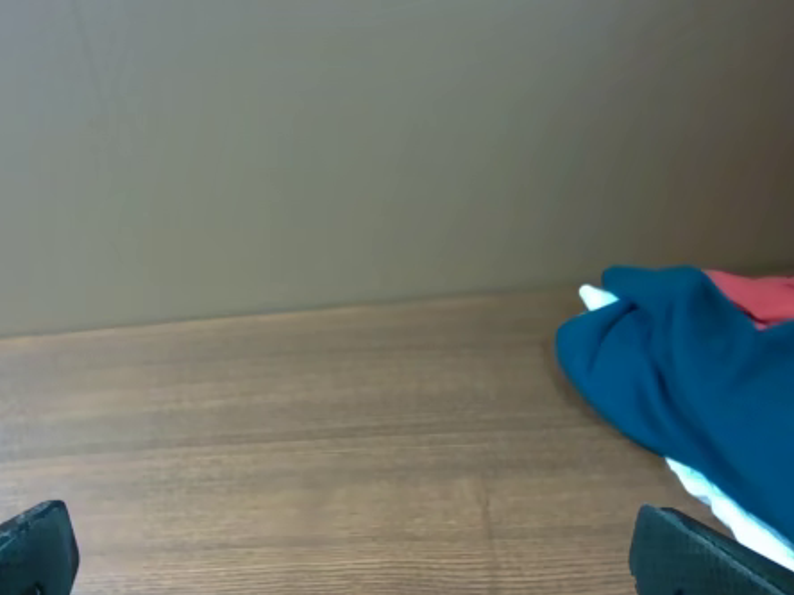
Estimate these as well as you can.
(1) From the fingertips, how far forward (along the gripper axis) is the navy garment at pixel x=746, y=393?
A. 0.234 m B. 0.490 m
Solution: A
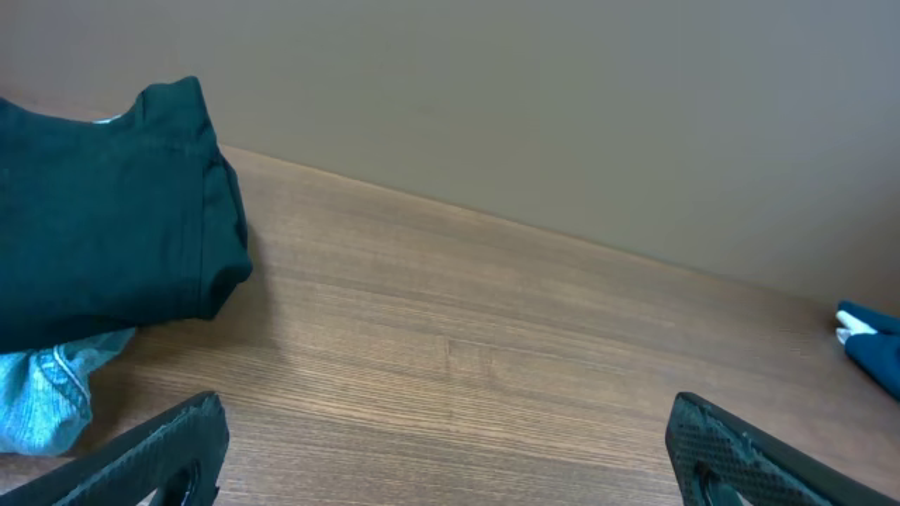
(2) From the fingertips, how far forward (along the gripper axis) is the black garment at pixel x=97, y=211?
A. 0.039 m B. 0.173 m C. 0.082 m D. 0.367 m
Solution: B
